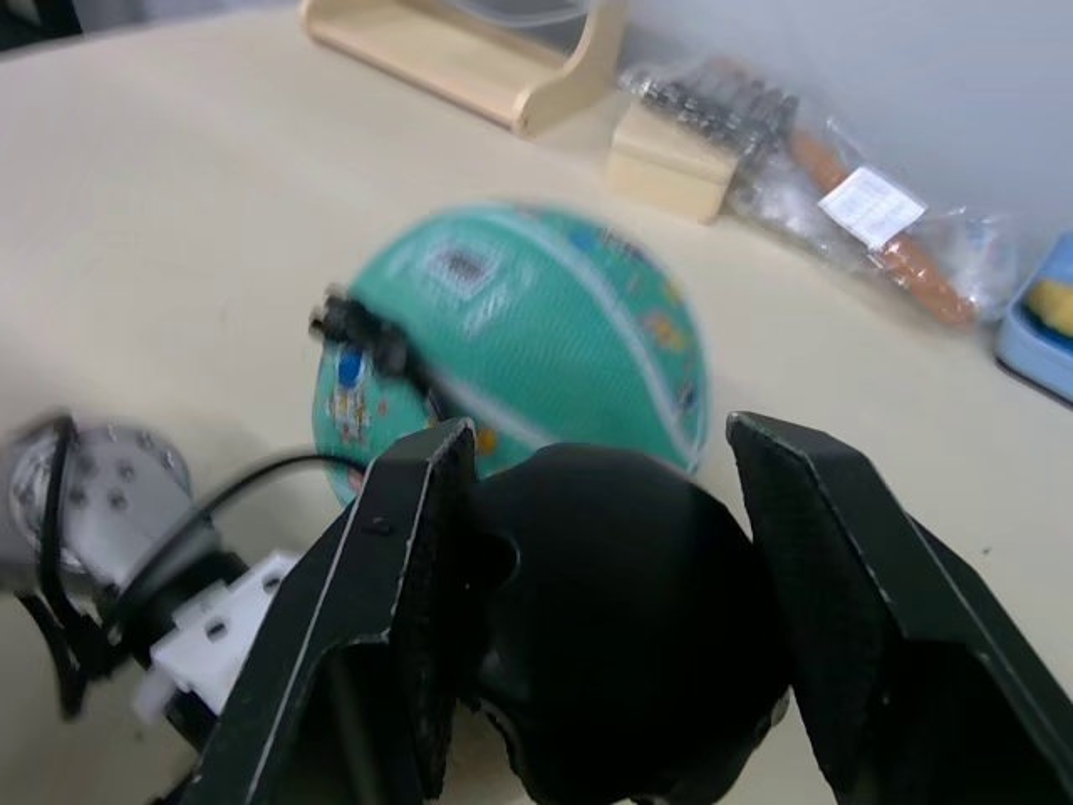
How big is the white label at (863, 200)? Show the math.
Real size ≈ 6.0 cm
Edges: (842, 183), (901, 230)
Apparent size = √((901 − 842)² + (230 − 183)²) = 75 px
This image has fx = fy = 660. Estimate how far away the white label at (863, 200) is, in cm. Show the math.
Depth = focal length × real size / apparent size = 660 × 6.0 / 75 = 52.8 cm
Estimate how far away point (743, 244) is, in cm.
54.2
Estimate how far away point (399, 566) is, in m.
0.061
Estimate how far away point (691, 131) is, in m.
0.554
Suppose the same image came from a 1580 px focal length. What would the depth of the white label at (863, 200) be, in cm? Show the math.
Depth = focal length × real size / apparent size = 1580 × 6.0 / 75 = 126.4 cm
